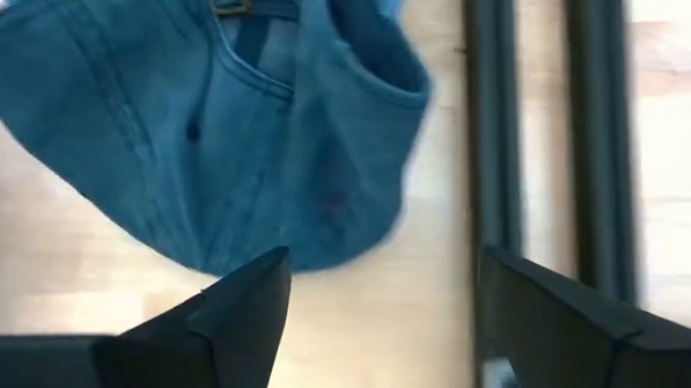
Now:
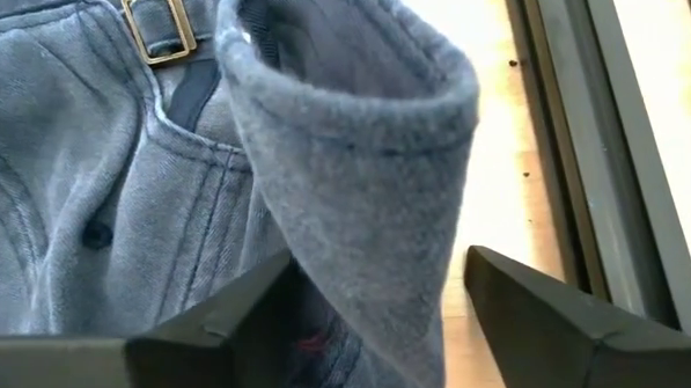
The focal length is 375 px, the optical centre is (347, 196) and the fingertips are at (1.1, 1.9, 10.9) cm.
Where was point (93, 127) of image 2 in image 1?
[179, 55]
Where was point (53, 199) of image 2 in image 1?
[153, 104]
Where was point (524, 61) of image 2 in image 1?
[463, 50]
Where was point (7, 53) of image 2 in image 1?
out of view
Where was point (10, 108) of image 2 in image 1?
[128, 37]
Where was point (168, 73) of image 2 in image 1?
[228, 21]
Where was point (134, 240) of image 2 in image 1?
[219, 137]
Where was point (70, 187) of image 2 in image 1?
[167, 97]
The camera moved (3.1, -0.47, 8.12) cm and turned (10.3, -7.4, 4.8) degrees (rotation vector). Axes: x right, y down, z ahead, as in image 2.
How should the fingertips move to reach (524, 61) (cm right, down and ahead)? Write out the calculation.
Match in image 1: (463, 50)
Lens distortion: small
Corrected for the turn = (463, 50) rotated by (-10.3, 7.4, -4.8) degrees = (500, 108)
Shift in y = 108 − 61 = 47 px
Pixels from centre = 108 − 196 = -88 px
Depth = (focal length × move down − pixels from centre × move ahead) ÷ shift = (375 × (-0.47) − (-88) × 8.12) ÷ 47 = (-176.25 − (-714.56)) ÷ 47 = 538.31 ÷ 47 = 11.5 cm
Right of the camera = (x − centre x) × depth ÷ focal length = (524 − 347) × 11.5 ÷ 375 = 5.4 cm
Down from the camera = (y − centre y) × depth ÷ focal length = (61 − 196) × 11.5 ÷ 375 = -4.1 cm
Offset = (right, down, depth) − fingertips = (5.4, -4.1, 11.5) − (1.1, 1.9, 10.9) = (4.3, -6.0, 0.6) cm
Between the fingers? no
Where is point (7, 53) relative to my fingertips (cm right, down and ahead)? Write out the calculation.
Match in image 1: out of view, so can't triangulate
Estimated depth ≈ 12.5 cm
Right of the camera ≈ -11.5 cm
Down from the camera ≈ -4.8 cm
Offset = (right, down, depth) − fingertips = (-11.5, -4.8, 12.5) − (1.1, 1.9, 10.9) = (-12.6, -6.7, 1.6) cm
Between the fingers? no
